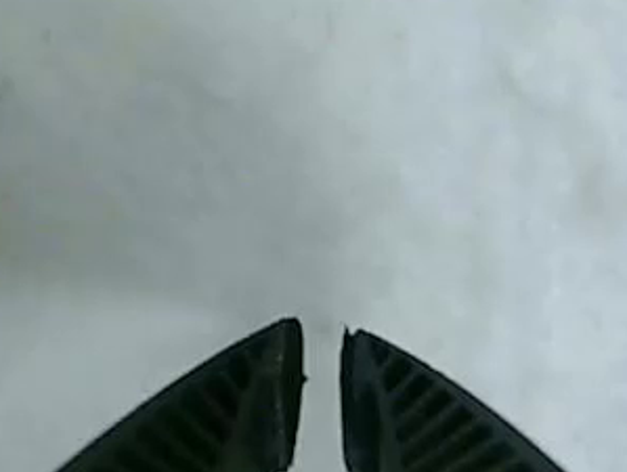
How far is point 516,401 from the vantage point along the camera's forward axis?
0.146 metres

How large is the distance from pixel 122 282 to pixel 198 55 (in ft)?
0.122

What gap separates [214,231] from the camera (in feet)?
0.451

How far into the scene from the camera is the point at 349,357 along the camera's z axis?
124 millimetres

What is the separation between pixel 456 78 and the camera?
0.125 metres

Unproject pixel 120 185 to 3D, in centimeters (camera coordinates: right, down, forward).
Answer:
(-2.7, -0.7, 13.5)

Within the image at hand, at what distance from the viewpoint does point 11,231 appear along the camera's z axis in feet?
0.460

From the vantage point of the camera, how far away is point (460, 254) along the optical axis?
0.136m

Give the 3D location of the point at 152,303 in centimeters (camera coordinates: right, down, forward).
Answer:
(-2.4, 1.0, 14.3)

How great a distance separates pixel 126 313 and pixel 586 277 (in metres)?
0.069

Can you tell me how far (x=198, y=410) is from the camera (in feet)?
0.361

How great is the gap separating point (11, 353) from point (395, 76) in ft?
0.242

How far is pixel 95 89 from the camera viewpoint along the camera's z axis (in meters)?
0.130

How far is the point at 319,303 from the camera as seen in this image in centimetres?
14.1

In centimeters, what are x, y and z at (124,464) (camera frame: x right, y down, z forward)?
(-1.9, 2.4, 10.0)

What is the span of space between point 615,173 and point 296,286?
0.048 m
